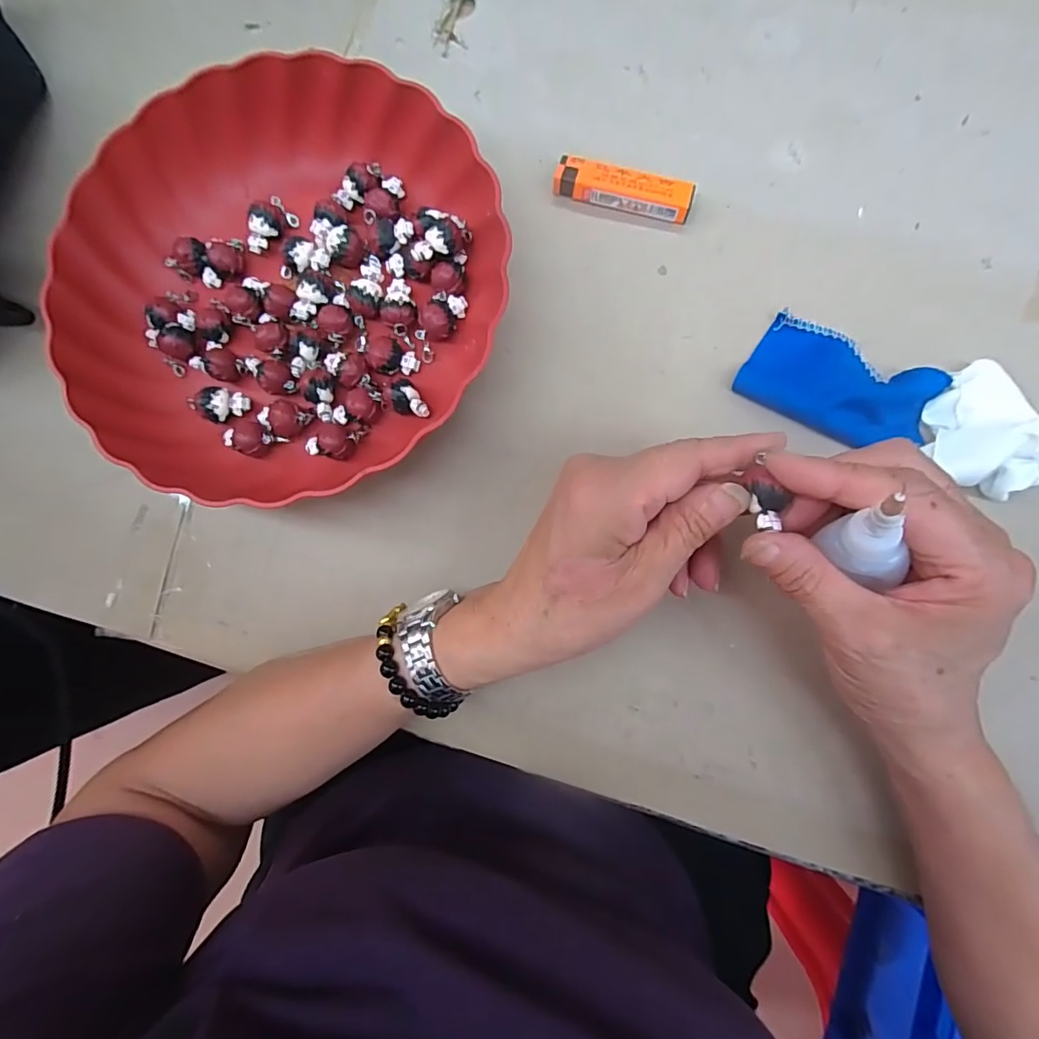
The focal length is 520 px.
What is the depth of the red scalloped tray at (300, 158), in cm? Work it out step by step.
Edge pixels: (43, 285), (507, 283)
Actual size ≈ 26.5 cm
Size in the image = sqrt((507 - 43)^2 + (285 - 283)^2) = 464 px
Depth = focal length * actual size / size in the image = 520 * 26.5 / 464 = 29.7 cm
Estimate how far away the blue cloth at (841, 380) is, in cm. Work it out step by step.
Edge pixels: (738, 371), (924, 442)
Actual size ≈ 10.8 cm
Size in the image = sqrt((924 - 738)^2 + (442 - 371)^2) = 199 px
Depth = focal length * actual size / size in the image = 520 * 10.8 / 199 = 28.2 cm
